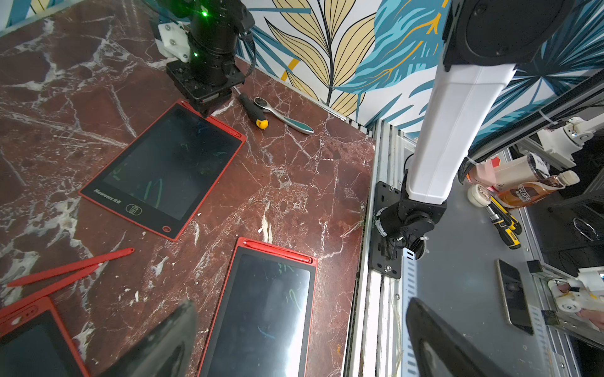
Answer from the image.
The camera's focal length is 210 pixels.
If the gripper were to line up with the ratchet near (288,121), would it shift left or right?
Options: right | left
left

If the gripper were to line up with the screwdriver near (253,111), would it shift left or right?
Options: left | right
left

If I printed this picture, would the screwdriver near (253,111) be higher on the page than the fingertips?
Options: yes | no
yes

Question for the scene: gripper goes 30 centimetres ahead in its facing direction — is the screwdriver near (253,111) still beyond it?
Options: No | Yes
Yes

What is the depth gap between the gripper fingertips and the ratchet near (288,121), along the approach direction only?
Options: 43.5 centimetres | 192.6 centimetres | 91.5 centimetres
43.5 centimetres

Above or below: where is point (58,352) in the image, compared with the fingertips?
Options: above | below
below

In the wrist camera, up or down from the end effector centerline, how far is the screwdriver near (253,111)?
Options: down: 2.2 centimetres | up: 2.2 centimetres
up: 2.2 centimetres

